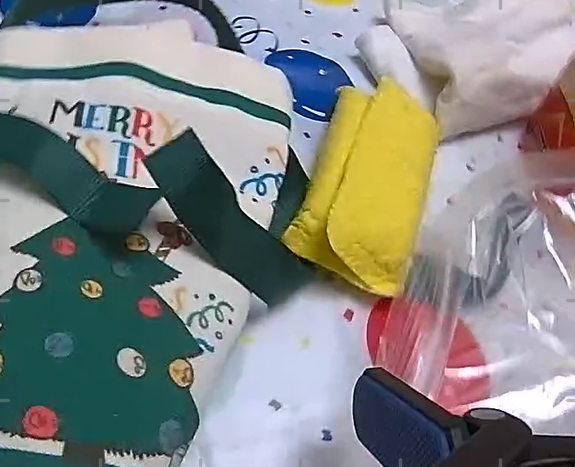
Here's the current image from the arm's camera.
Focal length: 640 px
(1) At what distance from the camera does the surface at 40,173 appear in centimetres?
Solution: 15.2 centimetres
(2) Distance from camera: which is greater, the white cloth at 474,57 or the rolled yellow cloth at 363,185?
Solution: The white cloth
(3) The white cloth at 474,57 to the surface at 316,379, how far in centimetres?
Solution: 15.3 centimetres
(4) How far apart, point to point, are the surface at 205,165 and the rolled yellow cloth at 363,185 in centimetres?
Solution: 6.2 centimetres
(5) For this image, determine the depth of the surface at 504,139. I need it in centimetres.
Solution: 26.5 centimetres
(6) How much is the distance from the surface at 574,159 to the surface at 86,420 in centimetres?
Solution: 19.8 centimetres
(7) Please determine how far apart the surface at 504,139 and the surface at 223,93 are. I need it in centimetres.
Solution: 13.3 centimetres
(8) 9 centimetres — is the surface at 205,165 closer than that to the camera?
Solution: No
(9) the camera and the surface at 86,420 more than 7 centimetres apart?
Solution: Yes
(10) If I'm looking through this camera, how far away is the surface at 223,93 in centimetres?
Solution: 20.2 centimetres
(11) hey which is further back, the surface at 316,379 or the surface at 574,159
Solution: The surface at 574,159
